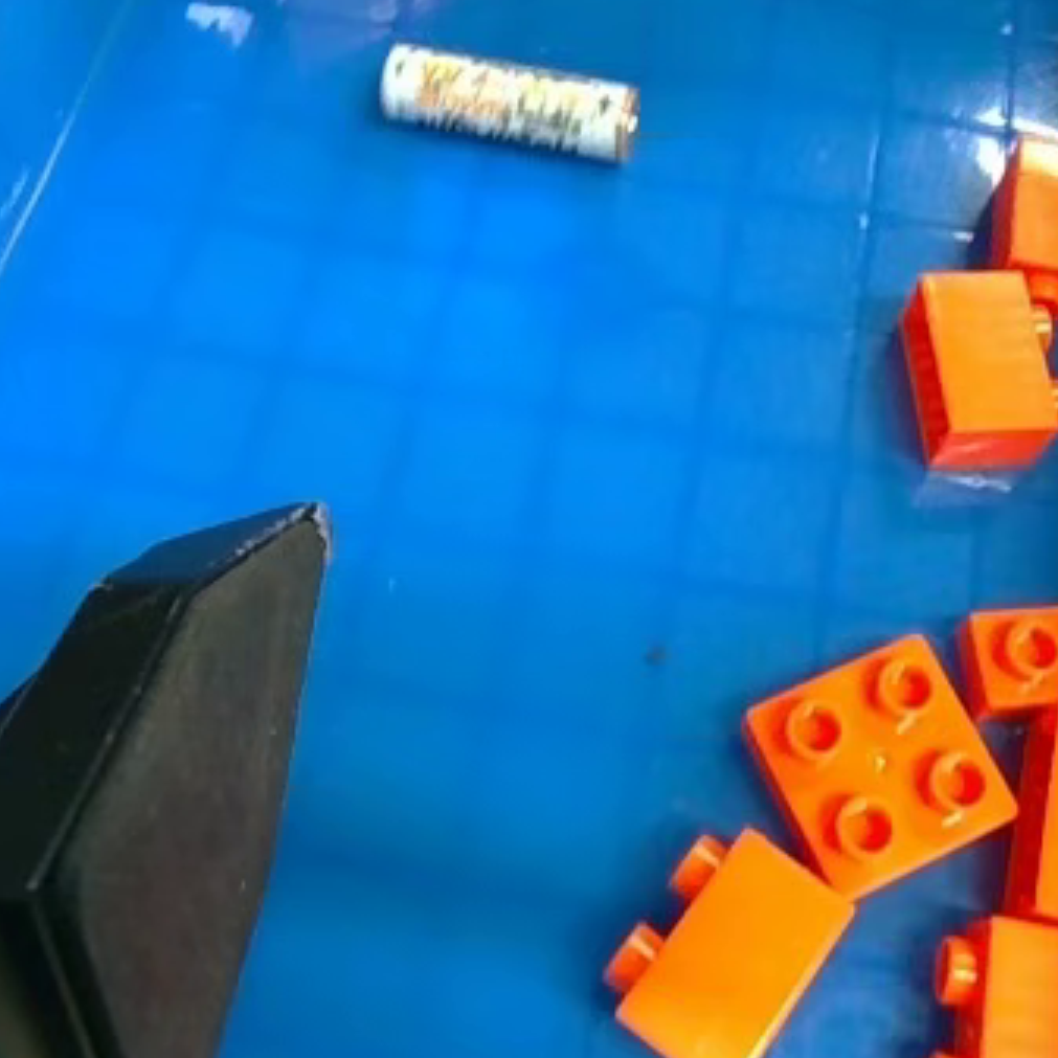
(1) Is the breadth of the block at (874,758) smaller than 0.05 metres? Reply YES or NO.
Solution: YES
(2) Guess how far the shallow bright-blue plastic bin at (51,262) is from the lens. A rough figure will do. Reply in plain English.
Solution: The camera is 0.21 metres from the shallow bright-blue plastic bin at (51,262).
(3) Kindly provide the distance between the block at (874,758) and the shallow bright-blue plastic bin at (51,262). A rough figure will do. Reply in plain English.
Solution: It comes to 0.16 metres.
